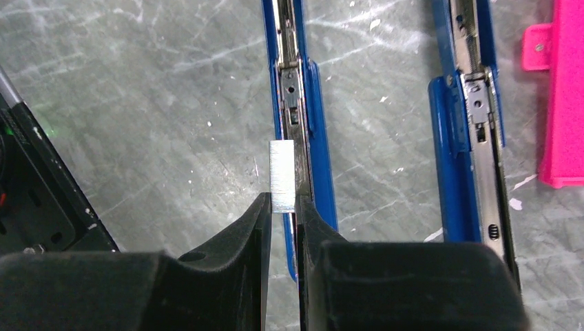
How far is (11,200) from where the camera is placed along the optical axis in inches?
9.08

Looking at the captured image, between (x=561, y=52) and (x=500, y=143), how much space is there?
2.42 inches

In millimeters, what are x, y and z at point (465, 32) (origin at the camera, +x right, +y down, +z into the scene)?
(93, -73, 164)

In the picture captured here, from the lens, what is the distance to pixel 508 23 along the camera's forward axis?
0.181 m

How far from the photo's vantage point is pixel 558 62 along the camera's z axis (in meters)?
0.164

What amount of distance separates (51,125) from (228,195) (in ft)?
0.512

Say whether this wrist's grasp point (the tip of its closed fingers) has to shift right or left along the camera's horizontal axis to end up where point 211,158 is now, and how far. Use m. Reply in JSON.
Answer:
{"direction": "left", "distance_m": 0.056}

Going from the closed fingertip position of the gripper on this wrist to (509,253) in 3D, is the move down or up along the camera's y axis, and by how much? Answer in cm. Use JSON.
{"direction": "down", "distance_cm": 3.0}

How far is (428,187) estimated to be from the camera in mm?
193

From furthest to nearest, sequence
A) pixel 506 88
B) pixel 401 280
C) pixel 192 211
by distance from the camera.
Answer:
pixel 192 211, pixel 506 88, pixel 401 280

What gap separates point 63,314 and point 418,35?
21.1 cm

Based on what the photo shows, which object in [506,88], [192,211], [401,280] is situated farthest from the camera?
[192,211]

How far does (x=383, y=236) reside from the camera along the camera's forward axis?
0.199 metres

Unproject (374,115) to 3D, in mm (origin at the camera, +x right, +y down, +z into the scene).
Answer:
(50, -32, 196)

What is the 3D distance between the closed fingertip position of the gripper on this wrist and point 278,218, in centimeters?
6.4

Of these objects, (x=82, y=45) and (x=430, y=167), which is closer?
(x=430, y=167)

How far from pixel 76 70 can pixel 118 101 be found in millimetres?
42

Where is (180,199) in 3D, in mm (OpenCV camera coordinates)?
(-86, 26, 220)

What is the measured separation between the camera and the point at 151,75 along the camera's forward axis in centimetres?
21.8

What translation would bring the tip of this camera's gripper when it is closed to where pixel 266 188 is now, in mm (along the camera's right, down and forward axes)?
(-16, -2, 60)

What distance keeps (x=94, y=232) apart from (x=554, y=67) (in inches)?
12.89

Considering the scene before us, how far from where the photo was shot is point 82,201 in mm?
232

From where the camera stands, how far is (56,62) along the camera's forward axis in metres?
0.229

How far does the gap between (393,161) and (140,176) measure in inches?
7.24

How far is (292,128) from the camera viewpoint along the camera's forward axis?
17.7cm

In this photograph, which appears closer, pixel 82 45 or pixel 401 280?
pixel 401 280
